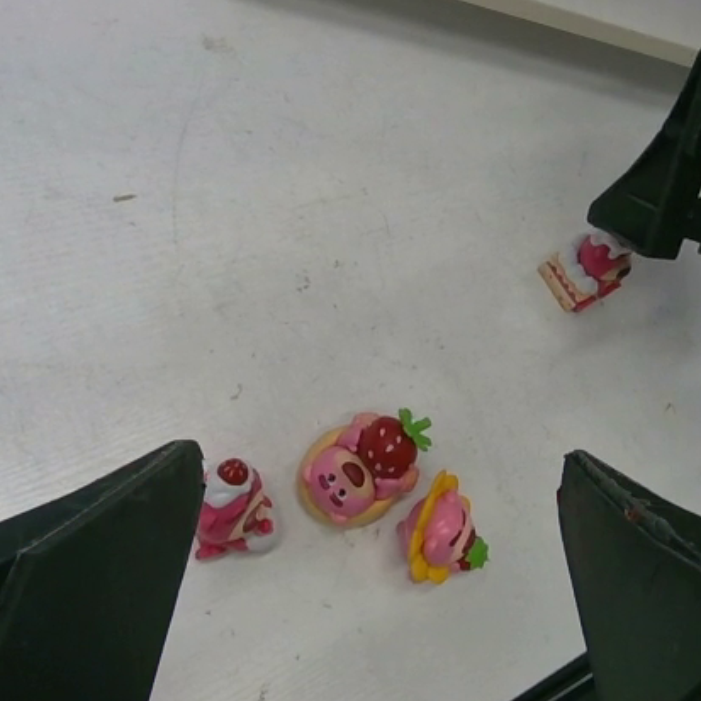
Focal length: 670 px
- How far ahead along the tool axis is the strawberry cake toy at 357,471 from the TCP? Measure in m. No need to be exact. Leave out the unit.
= 0.10
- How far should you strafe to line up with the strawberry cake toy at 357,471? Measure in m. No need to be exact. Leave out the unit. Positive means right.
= -0.02
